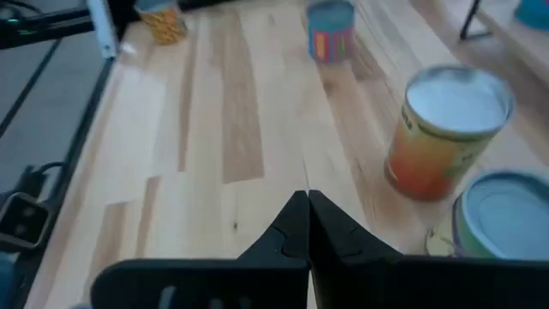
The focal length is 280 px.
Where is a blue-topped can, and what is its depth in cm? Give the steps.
Location: (330, 14)
Edges: (308, 31), (352, 31)
Apparent size = 352 - 308 = 44 px
Real size ≈ 5.7 cm
Depth = focal length · real size / apparent size = 280 · 5.7 / 44 = 36.3 cm
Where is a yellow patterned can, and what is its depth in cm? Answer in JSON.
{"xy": [456, 112], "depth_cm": 19.0}
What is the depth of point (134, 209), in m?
0.29
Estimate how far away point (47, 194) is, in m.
0.31
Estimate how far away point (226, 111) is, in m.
0.36
